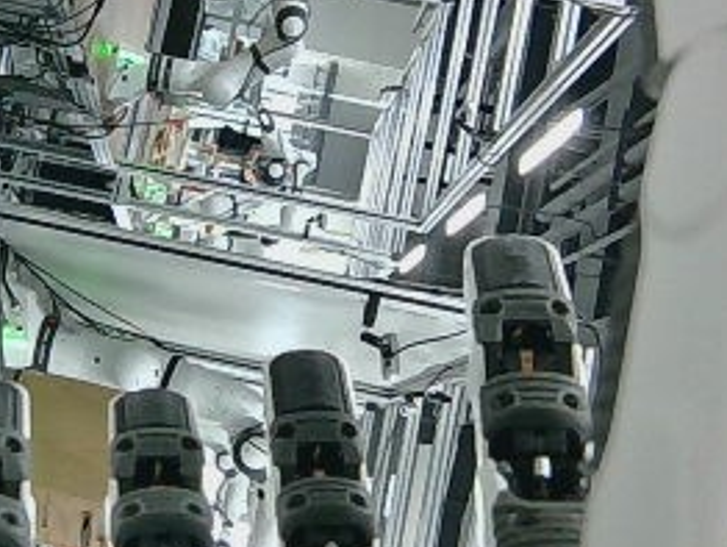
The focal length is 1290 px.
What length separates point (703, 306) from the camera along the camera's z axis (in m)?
0.091

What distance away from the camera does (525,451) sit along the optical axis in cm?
19.7

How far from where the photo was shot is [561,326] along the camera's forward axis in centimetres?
21.5

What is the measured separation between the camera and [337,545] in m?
0.212

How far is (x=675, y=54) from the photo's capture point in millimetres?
100

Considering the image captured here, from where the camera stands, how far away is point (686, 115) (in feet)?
0.319

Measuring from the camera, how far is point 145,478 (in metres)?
0.224

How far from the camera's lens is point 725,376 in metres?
0.089

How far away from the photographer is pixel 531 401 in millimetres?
202

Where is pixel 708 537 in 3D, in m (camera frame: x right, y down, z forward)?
(0.023, 0.017, 0.087)

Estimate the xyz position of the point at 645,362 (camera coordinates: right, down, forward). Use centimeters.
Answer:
(2.0, 0.6, 9.4)
